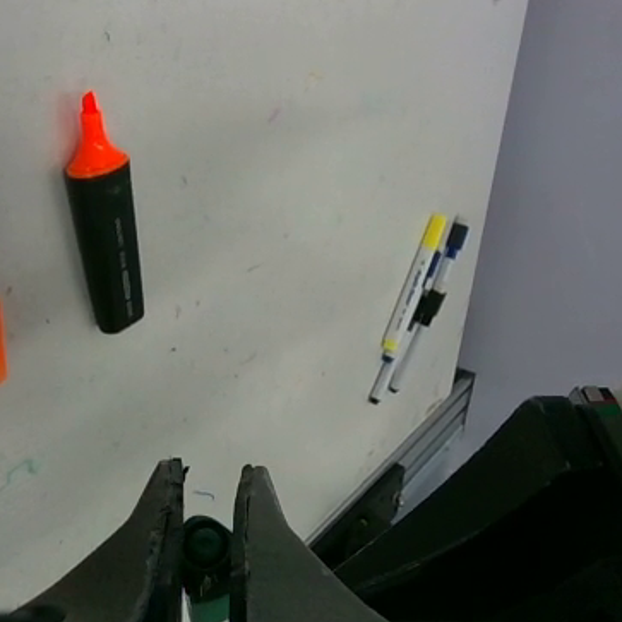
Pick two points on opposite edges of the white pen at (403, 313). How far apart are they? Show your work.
True size ≈ 17.1 cm
Edge pixels: (369, 398), (443, 215)
Size in the image = √((443 − 369)² + (398 − 215)²) = 197 px
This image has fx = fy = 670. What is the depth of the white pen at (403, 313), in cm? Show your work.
Distance = focal length × true size ÷ size in the image = 670 × 17.1 ÷ 197 = 58.2 cm
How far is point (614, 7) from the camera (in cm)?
59.7
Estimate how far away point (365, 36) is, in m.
0.40
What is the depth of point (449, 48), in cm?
49.9
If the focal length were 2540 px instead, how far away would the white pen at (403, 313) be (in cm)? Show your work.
Distance = focal length × true size ÷ size in the image = 2540 × 17.1 ÷ 197 = 220.5 cm
